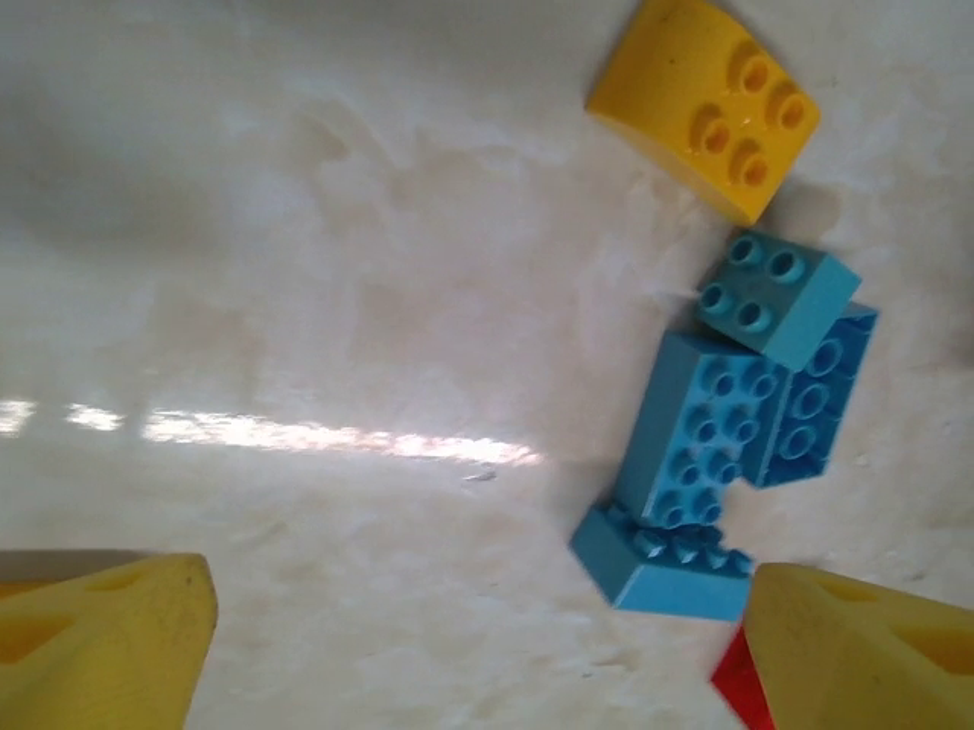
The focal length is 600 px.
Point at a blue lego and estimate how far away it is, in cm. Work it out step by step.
Pixel: (779, 292)
Endpoints: (723, 263), (831, 326)
Apparent size = sqrt((831 - 723)**2 + (326 - 263)**2) = 125 px
Physical size ~ 3.6 cm
Depth = focal length * physical size / apparent size = 600 * 3.6 / 125 = 17.3 cm
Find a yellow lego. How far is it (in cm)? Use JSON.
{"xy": [691, 90], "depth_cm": 14.2}
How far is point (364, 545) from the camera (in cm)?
18.8
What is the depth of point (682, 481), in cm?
19.3
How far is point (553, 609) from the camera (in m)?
0.231
